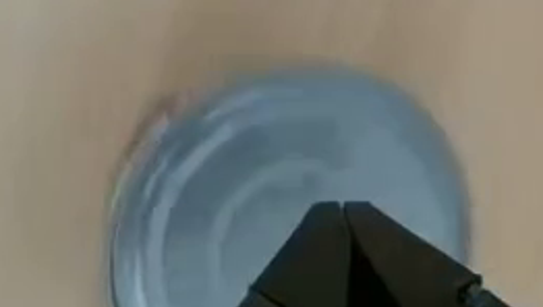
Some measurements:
For pixel (463, 131) and pixel (324, 144), how much farther from the camera is the first, in meters?

0.027 meters

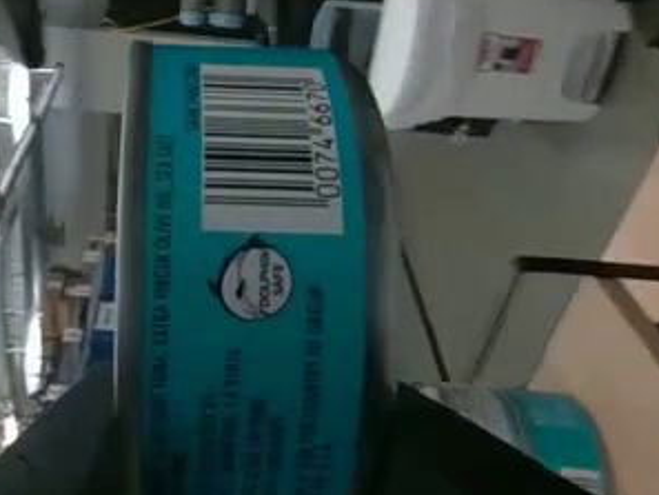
For pixel (555, 389) and pixel (351, 198), how much farther from the camera is the first, in meters?

0.263 meters

